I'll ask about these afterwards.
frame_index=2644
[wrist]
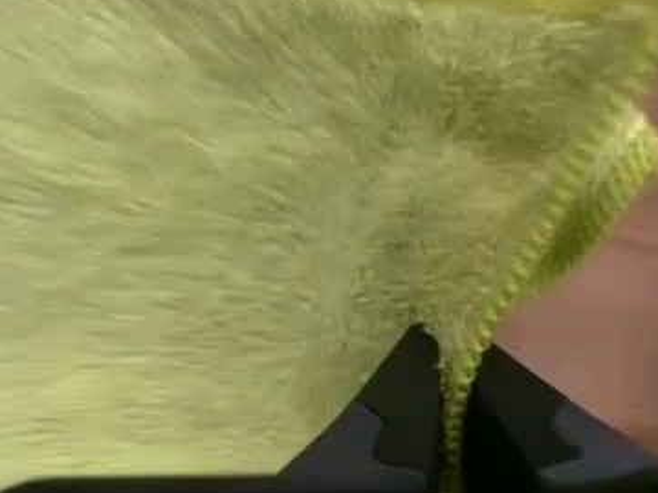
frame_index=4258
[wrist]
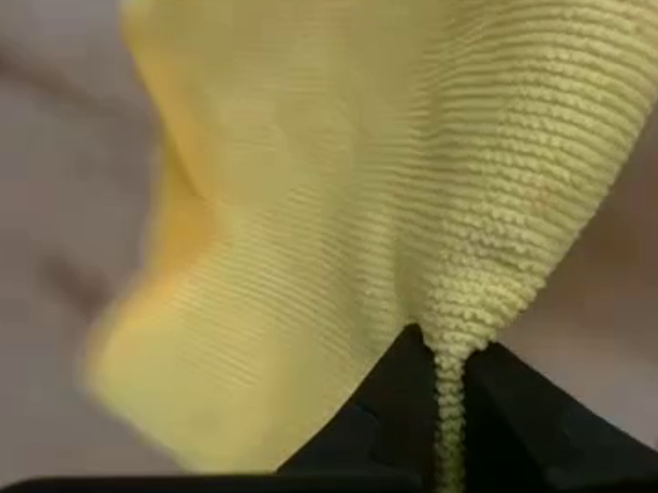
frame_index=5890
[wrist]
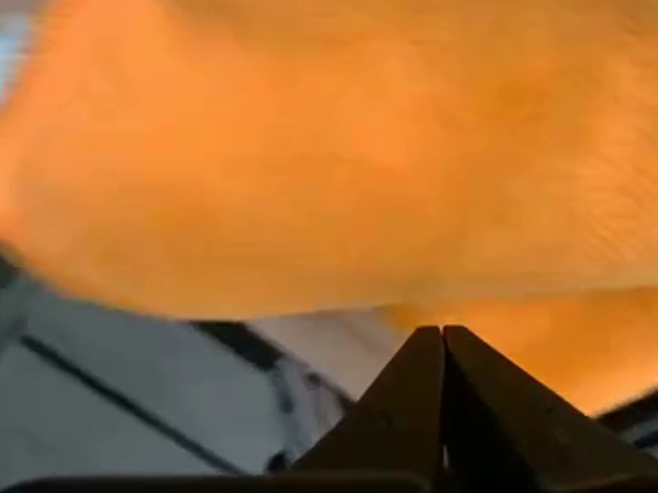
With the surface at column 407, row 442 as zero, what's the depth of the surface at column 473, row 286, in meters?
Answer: 0.098
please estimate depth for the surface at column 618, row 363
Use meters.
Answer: 0.186
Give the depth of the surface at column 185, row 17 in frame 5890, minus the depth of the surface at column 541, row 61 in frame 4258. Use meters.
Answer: 0.061
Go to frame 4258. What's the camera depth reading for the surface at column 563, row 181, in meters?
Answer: 0.093
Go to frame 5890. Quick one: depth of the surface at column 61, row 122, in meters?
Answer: 0.163
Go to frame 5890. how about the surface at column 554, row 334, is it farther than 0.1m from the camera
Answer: yes
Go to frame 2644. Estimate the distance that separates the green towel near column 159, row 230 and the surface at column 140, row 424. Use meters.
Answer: 0.047
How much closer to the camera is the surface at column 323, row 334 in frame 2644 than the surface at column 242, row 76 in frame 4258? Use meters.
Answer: 0.029
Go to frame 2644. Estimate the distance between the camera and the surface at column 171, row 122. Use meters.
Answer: 0.135
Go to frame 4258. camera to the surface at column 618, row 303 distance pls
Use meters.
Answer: 0.143
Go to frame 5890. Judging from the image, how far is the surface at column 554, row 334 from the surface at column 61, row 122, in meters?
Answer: 0.161
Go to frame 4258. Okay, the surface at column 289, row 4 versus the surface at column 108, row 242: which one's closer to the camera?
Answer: surface at column 289, row 4
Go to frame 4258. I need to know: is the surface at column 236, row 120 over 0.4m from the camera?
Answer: no
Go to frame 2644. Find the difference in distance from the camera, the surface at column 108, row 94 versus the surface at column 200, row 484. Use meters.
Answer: 0.098
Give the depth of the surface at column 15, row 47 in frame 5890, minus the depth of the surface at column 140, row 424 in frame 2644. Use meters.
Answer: 0.074
